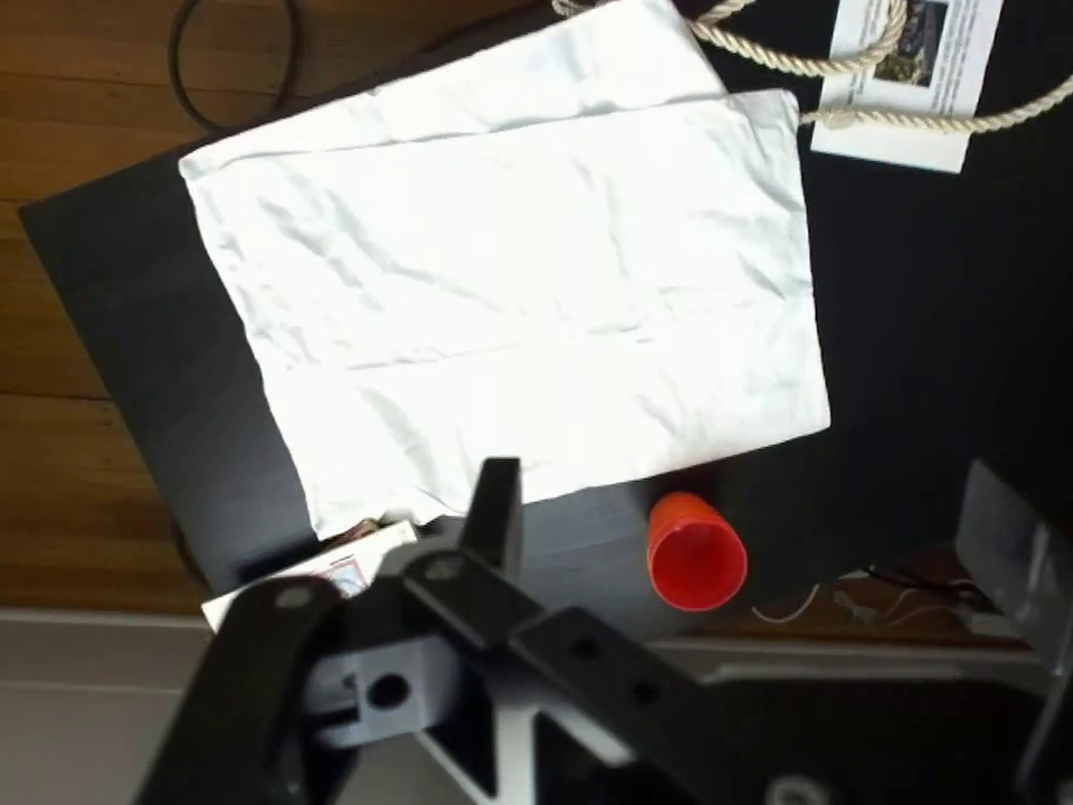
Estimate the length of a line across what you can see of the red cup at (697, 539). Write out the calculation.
Physical span ≈ 9.8 cm
Edge pixels: (697, 494), (697, 612)
Span in the image = 612 − 494 = 118 px
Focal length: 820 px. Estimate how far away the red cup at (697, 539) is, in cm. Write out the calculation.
Depth = focal length × physical span ÷ span in the image = 820 × 9.8 ÷ 118 = 68.1 cm
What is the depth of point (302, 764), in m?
0.08
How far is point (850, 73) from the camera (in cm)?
64.3
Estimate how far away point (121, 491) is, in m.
1.24
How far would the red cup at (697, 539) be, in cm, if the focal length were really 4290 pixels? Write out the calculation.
Depth = focal length × physical span ÷ span in the image = 4290 × 9.8 ÷ 118 = 356.3 cm
